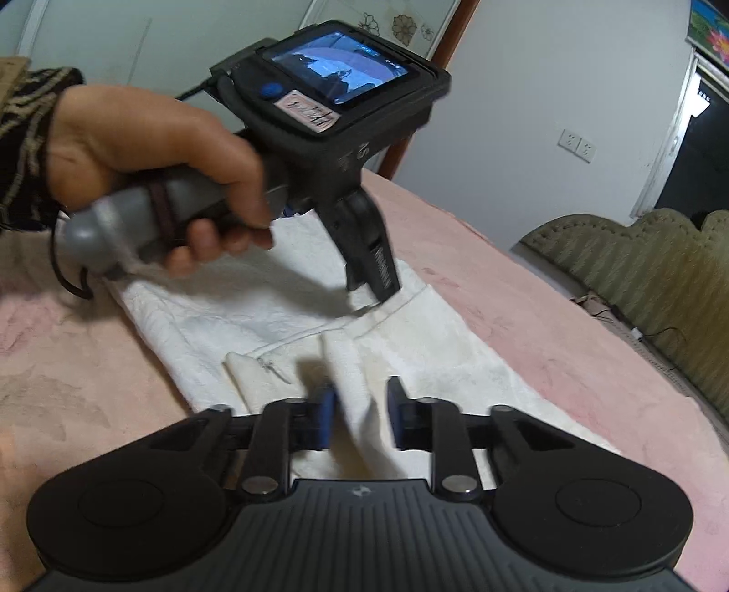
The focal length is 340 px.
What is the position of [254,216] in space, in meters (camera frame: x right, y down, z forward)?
(-0.057, -0.046, 0.161)

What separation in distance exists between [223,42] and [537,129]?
1.269 m

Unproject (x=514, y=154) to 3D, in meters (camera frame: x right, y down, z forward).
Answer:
(0.655, -0.678, 1.290)

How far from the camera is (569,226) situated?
1.178m

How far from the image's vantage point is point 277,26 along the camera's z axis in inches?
27.85

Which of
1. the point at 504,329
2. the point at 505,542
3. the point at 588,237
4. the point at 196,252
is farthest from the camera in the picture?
the point at 588,237

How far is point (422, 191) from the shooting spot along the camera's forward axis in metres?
1.595

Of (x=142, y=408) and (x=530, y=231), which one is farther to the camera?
(x=530, y=231)

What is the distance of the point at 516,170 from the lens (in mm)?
1302

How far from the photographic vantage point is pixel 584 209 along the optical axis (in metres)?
1.152

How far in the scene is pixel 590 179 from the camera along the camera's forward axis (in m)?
1.112

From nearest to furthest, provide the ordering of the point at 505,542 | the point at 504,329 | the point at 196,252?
the point at 505,542
the point at 196,252
the point at 504,329

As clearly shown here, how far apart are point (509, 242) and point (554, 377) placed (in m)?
1.189

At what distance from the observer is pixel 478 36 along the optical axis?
4.024 ft

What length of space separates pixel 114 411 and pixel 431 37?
1689 mm

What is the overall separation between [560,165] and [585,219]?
25.6cm

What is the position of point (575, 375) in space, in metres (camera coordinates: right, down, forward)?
(0.256, 0.083, 0.354)

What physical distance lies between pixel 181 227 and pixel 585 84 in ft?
5.452

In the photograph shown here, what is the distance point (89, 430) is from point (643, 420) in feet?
1.859

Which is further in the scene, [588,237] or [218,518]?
[588,237]

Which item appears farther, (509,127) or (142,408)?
(509,127)

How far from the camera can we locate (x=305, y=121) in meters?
0.137

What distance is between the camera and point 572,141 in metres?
1.123
